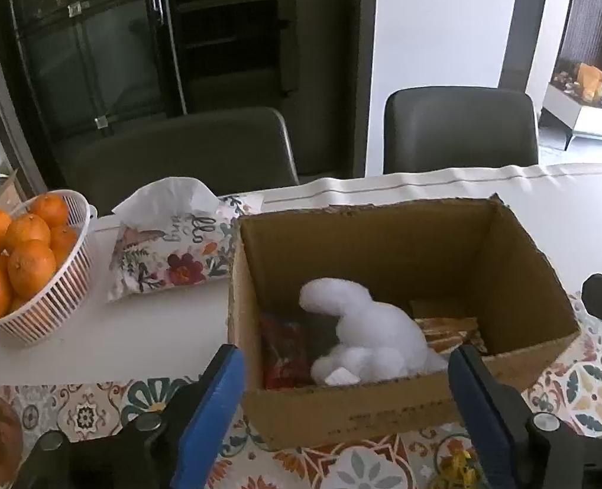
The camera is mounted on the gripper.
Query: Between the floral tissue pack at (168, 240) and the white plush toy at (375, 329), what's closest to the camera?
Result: white plush toy
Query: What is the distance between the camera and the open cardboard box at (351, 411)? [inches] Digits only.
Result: 8.6
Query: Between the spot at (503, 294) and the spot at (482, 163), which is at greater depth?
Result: spot at (482, 163)
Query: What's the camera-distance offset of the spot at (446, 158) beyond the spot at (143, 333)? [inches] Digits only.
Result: 9.2
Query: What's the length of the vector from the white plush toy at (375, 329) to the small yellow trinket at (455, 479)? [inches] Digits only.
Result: 6.2
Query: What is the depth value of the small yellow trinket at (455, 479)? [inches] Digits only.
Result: 9.5
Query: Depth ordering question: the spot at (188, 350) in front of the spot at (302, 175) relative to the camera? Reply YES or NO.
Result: YES
